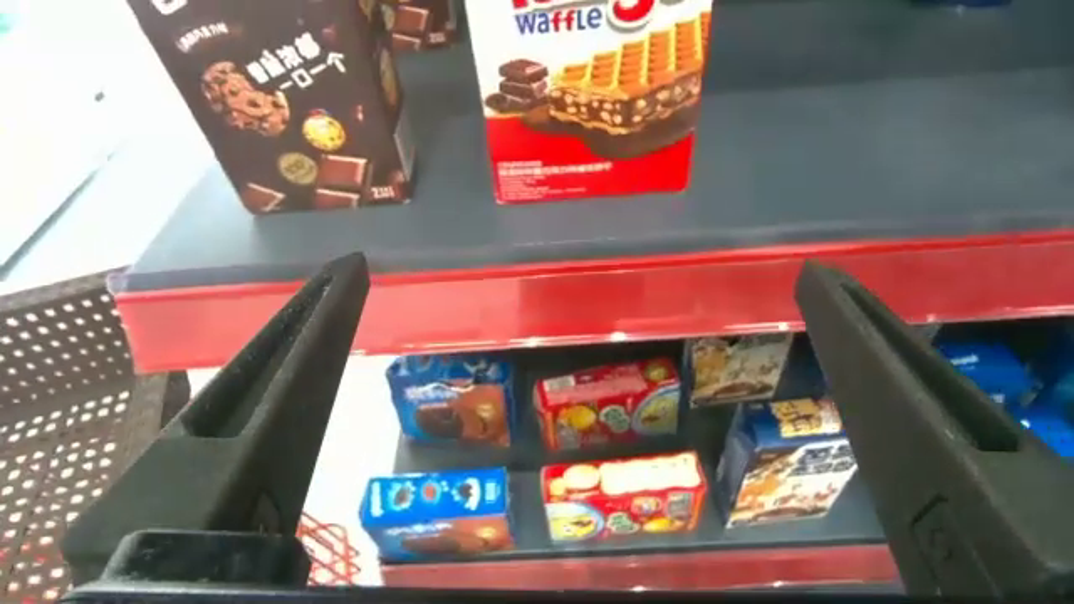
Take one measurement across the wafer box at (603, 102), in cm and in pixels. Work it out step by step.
Real size ≈ 9.1 cm
Edges: (484, 102), (698, 102)
Size in the image = 698 − 484 = 214 px
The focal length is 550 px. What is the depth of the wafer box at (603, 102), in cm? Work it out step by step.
Depth = focal length × real size ÷ size in the image = 550 × 9.1 ÷ 214 = 23.4 cm
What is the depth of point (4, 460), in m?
0.399
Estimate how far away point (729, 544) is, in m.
0.527
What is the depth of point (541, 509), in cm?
55.6
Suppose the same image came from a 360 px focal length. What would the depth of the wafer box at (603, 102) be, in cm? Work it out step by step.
Depth = focal length × real size ÷ size in the image = 360 × 9.1 ÷ 214 = 15.3 cm
